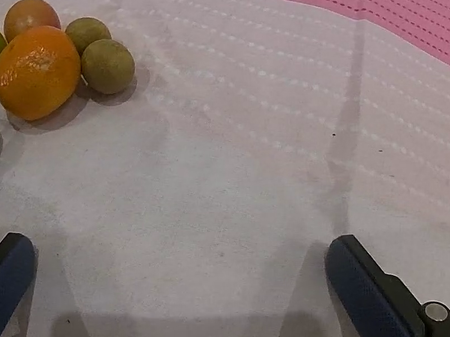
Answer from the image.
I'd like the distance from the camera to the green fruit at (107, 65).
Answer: 13.9 cm
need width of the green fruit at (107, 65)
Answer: 2.2 cm
